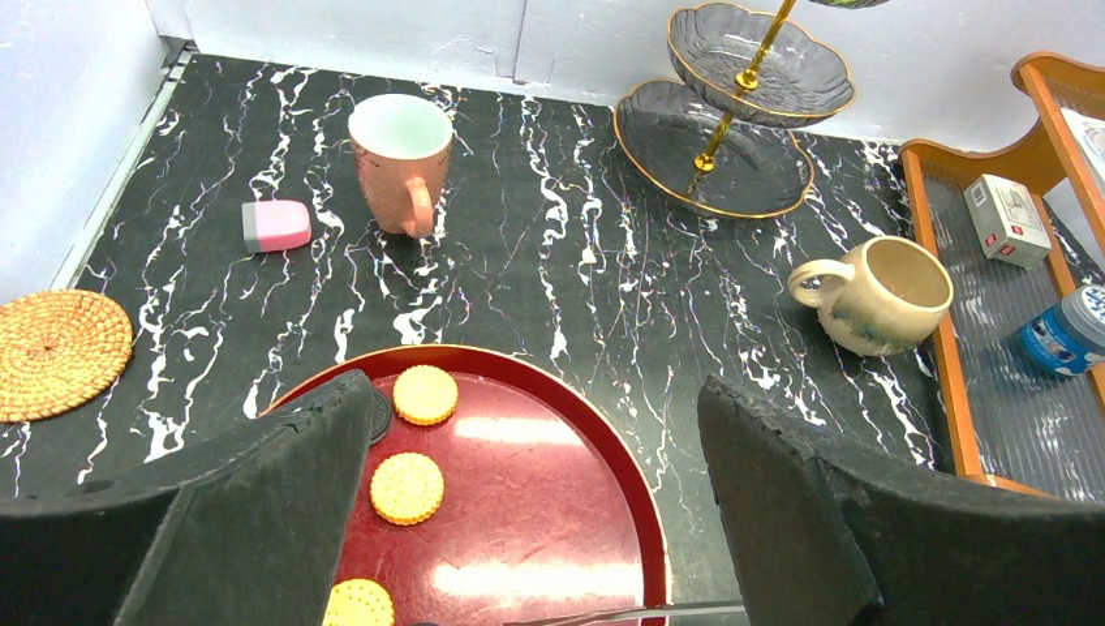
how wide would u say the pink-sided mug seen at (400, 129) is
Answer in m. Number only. 0.072
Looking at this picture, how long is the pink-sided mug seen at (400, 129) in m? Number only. 0.116
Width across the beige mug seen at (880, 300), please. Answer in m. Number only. 0.115
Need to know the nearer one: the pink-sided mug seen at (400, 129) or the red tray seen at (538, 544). red tray
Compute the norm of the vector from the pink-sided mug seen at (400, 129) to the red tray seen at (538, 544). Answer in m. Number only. 0.336
